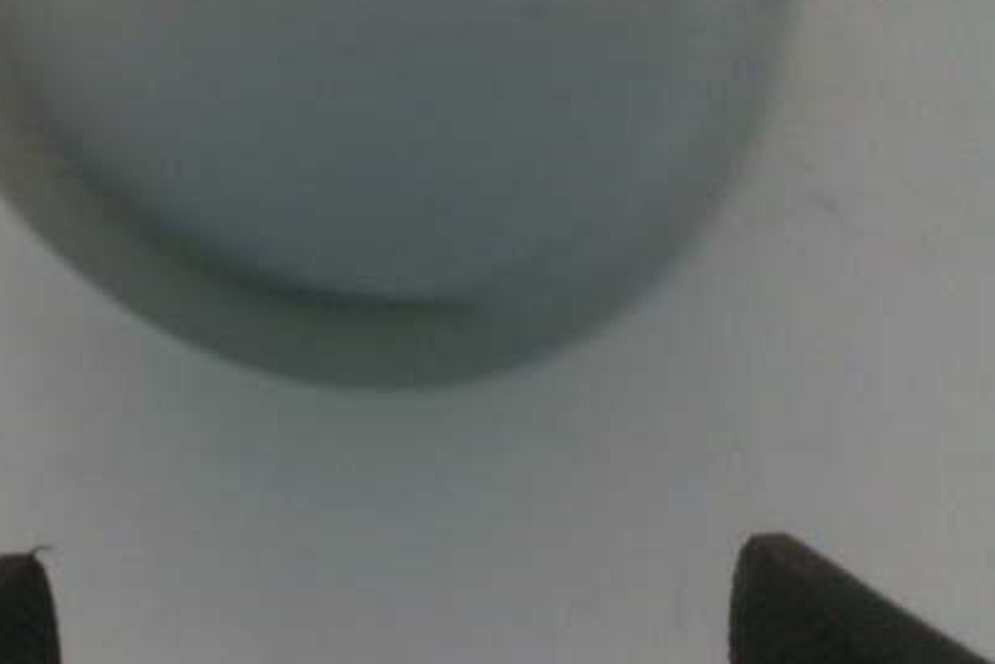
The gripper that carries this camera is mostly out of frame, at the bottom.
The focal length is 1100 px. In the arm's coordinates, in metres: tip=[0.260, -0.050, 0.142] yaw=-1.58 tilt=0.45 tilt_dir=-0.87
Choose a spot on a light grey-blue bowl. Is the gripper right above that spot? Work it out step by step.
Light grey-blue bowl: pixel (345, 103)
Going straight down, the gripper lands at: (180, 456)
Offset right in the picture: about 0.039 m
Offset up in the picture: about 0.074 m
Picture right, in the arm's axes = (cos(yaw), sin(yaw)) = (cos(-1.58), sin(-1.58)) = (-0.009, -1.000)
Picture up, in the arm's axes = (-sin(yaw), cos(yaw)) = (1.000, -0.009)
Move = offset right * picture right + offset up * picture up = 0.039 * (-0.009, -1.000) + 0.074 * (1.000, -0.009) = (0.074, -0.040) m
Target = tip + move = (0.260, -0.050) + (0.074, -0.040) = (0.334, -0.090) m
Distance to move = sqrt(0.074^2 + (-0.040)^2) = 0.084 m
Lined up (within 0.02 m)? 0.084 >= 0.02, so no
